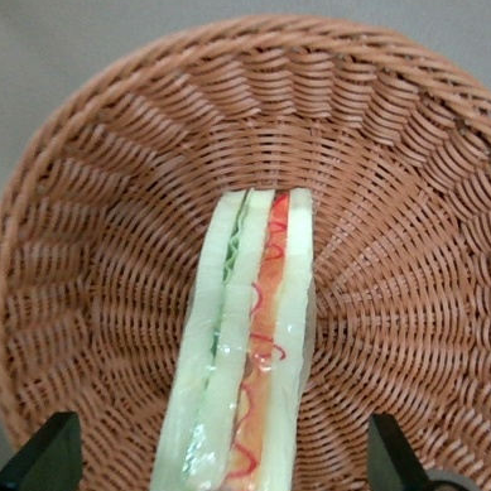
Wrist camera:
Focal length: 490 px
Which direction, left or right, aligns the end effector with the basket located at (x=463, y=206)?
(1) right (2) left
(1)
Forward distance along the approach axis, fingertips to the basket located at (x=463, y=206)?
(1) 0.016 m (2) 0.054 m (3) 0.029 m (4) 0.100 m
(4)
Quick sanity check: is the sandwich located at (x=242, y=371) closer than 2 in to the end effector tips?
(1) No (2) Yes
(2)
